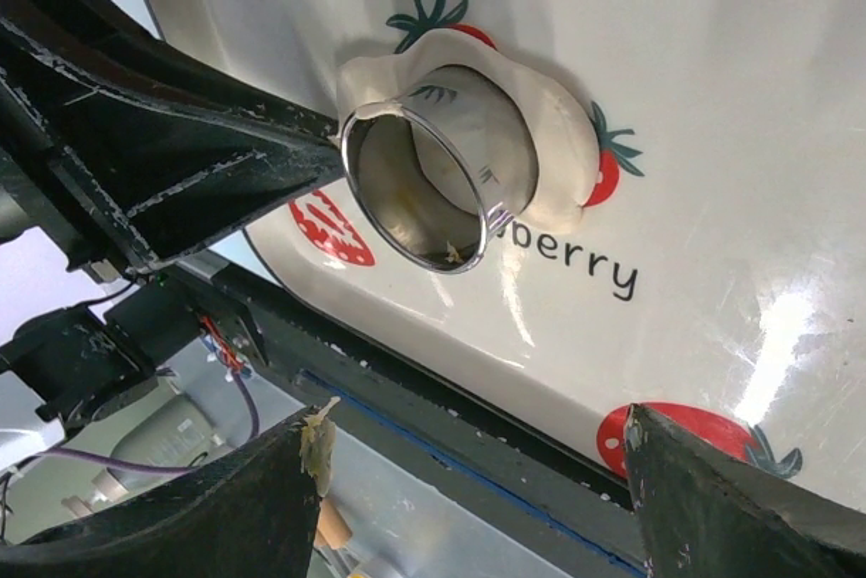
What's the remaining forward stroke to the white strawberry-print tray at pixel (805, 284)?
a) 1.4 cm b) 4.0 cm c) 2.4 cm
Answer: b
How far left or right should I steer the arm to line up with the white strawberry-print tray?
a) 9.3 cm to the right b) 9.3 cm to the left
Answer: a
